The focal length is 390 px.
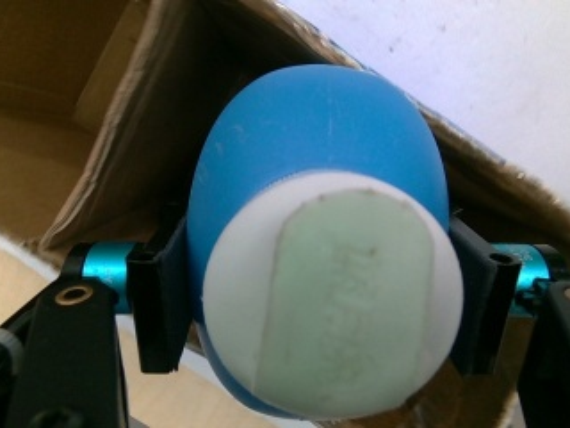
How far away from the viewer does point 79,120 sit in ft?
0.875

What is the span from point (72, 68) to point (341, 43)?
0.574 feet

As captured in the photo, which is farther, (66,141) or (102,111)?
(102,111)

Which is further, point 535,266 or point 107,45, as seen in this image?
point 107,45

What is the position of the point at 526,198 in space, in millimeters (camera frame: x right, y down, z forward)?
(71, -4, 116)

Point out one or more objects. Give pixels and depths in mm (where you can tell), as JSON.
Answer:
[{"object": "bottle", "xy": [321, 134]}, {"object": "white cap", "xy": [333, 296], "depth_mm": 61}]

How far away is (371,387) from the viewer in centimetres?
6.4

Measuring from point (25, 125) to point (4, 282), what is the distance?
185 millimetres

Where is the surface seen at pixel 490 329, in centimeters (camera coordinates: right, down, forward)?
(4.2, 2.3, 8.0)

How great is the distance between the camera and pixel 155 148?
0.510ft

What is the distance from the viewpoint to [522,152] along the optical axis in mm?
265

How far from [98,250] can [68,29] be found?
0.655 feet

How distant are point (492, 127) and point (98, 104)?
0.270 m

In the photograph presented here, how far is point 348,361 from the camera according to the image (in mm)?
63

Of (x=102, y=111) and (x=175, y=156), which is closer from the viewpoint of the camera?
(x=175, y=156)

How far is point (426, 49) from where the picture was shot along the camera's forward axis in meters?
0.255

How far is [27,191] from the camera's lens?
0.145 meters

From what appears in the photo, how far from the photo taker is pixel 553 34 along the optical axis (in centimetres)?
25.1
